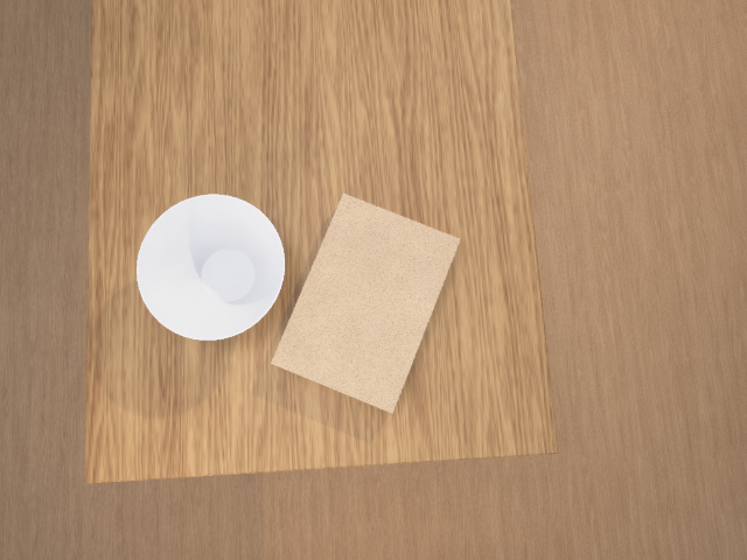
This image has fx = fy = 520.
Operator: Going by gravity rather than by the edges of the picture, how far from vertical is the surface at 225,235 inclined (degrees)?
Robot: 34°
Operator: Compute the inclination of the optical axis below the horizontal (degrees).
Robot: 82°
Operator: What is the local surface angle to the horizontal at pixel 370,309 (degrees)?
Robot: 0°
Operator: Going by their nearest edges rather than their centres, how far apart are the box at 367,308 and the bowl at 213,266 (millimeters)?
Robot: 36 mm
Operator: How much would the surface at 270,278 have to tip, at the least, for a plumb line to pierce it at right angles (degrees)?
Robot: 56°
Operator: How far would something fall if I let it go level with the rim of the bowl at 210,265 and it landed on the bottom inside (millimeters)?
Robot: 70 mm
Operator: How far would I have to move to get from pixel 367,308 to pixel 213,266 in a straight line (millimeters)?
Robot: 202 mm
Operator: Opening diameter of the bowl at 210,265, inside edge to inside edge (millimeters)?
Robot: 162 mm
